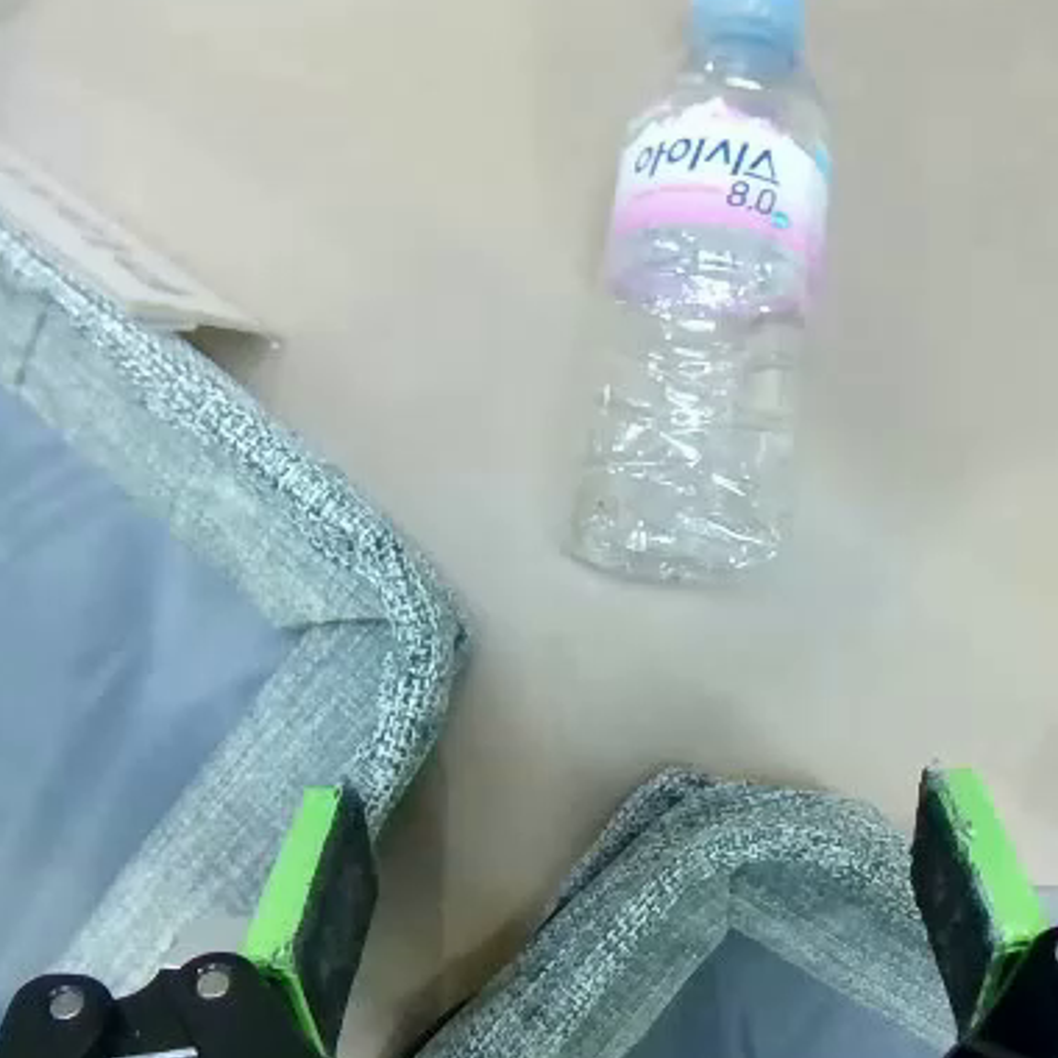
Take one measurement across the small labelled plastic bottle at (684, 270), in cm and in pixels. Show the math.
Physical span ~ 5.2 cm
Opposite edges: (606, 259), (810, 288)
Apparent span = sqrt((810 - 606)**2 + (288 - 259)**2) = 206 px
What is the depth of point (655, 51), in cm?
28.7
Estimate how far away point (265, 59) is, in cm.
26.9
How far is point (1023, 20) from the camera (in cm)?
31.0
